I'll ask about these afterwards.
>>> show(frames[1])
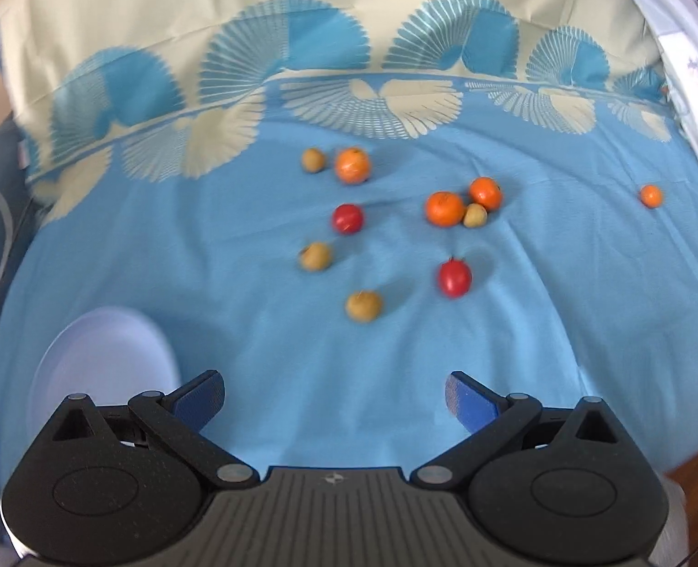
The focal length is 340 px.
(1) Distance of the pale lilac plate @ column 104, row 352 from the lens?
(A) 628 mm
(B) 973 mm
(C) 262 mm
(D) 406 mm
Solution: C
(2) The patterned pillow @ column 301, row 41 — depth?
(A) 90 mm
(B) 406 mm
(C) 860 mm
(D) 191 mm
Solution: B
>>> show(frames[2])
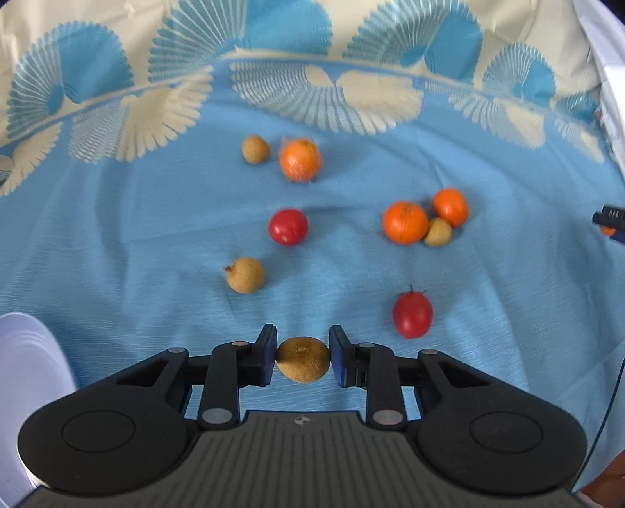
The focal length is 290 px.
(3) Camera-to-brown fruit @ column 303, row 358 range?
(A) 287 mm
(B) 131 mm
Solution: B
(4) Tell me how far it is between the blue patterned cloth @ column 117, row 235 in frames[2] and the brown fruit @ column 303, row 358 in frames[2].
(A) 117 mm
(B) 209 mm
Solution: B
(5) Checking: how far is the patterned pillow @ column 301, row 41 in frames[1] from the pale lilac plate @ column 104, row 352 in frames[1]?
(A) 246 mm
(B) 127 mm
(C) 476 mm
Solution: C
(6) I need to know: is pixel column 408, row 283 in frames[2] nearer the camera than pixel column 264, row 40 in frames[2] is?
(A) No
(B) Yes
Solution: B
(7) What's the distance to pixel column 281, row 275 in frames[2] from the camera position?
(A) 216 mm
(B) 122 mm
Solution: A
